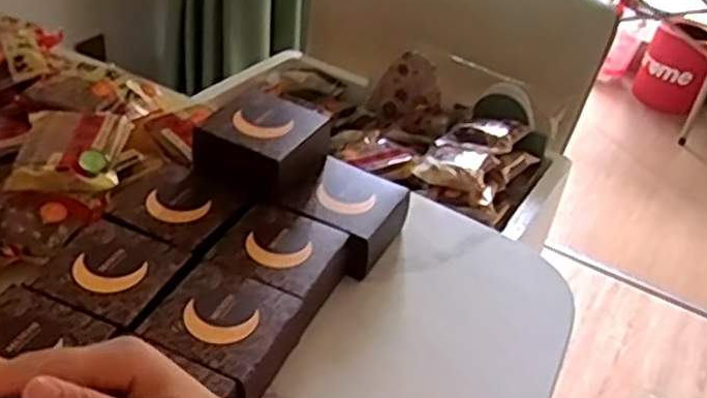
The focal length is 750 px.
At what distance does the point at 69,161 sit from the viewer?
0.595 m

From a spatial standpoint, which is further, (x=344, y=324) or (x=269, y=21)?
(x=269, y=21)

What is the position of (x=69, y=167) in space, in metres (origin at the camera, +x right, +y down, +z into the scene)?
(-0.224, -0.024, 0.593)

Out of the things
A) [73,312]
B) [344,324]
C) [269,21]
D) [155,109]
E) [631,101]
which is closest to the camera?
[73,312]

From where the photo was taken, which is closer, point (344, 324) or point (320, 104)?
point (344, 324)

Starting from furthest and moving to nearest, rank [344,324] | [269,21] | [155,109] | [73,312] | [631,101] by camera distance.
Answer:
[631,101] > [269,21] > [155,109] > [344,324] > [73,312]

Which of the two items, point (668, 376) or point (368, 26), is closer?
point (368, 26)

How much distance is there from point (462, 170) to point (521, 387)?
0.346 m

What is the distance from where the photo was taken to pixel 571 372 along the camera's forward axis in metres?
1.497

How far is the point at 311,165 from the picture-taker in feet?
2.185

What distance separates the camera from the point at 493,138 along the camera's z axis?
93.1 centimetres

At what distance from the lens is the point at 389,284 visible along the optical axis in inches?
24.73

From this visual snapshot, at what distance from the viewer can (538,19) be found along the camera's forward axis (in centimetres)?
102.5

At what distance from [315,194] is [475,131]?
0.373 metres

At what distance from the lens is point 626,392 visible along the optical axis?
1486 millimetres

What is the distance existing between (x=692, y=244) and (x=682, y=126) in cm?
51.6

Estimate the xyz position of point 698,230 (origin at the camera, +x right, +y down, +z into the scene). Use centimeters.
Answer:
(85.9, 7.7, 186.8)

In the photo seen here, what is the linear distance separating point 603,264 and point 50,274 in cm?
148.0

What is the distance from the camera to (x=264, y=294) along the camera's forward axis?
53.7 cm

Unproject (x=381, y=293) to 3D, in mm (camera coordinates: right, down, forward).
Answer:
(24, 78, 622)

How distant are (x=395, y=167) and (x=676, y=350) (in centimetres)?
99.1

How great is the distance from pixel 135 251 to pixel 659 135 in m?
1.950

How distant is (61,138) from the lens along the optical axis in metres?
0.618
